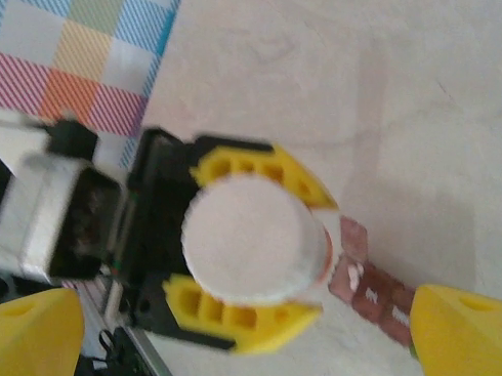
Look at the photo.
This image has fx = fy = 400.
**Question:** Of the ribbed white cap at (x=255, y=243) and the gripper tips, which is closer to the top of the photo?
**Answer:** the ribbed white cap at (x=255, y=243)

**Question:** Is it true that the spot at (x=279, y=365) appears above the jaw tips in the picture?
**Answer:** no

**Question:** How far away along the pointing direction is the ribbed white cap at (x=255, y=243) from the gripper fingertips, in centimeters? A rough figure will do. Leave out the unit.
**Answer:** 3

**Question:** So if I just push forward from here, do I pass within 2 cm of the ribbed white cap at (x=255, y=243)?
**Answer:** yes

